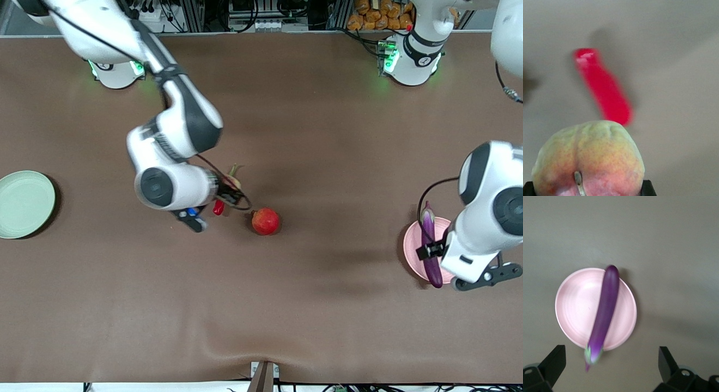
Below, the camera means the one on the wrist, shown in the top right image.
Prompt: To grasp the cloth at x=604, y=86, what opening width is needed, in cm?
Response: 3.6 cm

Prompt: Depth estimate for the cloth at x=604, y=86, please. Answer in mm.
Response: 285 mm

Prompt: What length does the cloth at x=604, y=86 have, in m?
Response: 0.121 m

